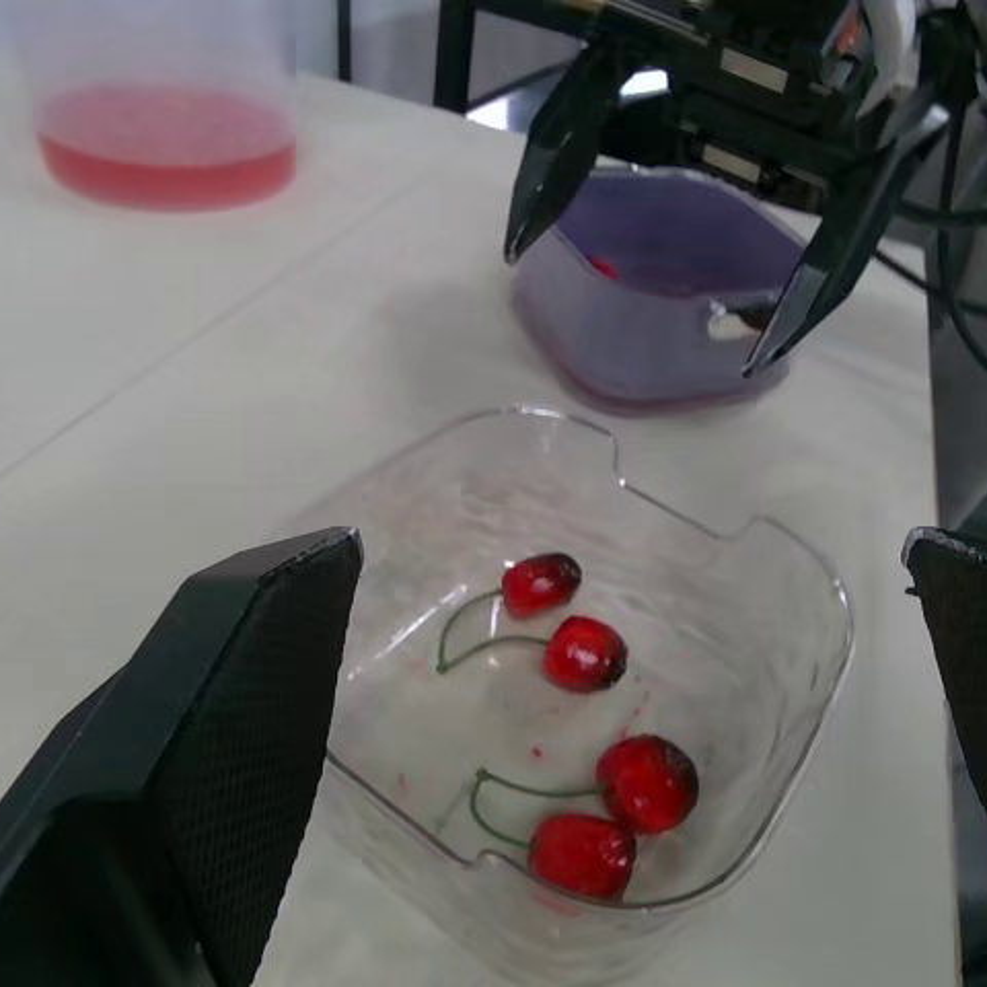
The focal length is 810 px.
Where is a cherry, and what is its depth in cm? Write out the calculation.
Location: (648, 780)
Endpoints: (633, 736), (665, 830)
Apparent span = √((665 - 633)² + (830 - 736)²) = 99 px
True span ≈ 2.9 cm
Depth = focal length · true span / apparent span = 810 · 2.9 / 99 = 23.7 cm
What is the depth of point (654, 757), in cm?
25.3
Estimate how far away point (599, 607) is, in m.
0.321
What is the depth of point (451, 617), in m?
0.306
